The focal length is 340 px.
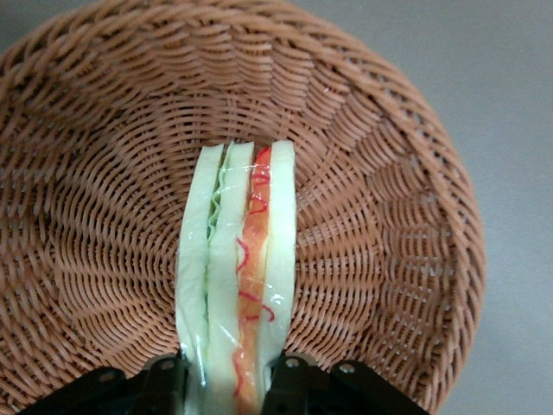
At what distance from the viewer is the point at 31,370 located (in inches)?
8.24

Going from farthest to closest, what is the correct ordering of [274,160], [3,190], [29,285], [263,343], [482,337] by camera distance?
1. [482,337]
2. [29,285]
3. [3,190]
4. [274,160]
5. [263,343]

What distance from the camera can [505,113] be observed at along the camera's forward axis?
0.684ft

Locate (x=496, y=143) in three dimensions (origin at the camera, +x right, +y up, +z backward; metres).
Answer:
(0.138, 0.044, -0.212)

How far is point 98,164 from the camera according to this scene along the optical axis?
0.666ft

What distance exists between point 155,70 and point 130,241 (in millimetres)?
104

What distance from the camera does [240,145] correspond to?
158 millimetres

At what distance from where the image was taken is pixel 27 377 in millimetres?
206

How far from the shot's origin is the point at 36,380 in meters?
0.212

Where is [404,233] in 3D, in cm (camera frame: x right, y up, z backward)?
(7.3, -1.3, -19.4)

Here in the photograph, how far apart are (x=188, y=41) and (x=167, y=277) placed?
0.460 ft

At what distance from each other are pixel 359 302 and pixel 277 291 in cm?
10.8

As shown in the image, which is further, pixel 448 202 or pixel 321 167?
pixel 321 167

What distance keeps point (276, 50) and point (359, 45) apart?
0.038 metres

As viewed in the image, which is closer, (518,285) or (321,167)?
(321,167)

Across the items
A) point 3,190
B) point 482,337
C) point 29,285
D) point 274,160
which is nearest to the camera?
point 274,160

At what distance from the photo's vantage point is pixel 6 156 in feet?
0.584

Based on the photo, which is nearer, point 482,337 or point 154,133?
point 154,133

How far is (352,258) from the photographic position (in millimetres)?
212

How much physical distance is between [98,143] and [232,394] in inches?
6.42

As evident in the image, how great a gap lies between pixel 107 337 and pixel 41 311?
4.5 centimetres

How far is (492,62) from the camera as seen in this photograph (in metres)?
0.202

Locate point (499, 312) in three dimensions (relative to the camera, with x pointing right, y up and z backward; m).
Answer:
(0.157, -0.071, -0.236)
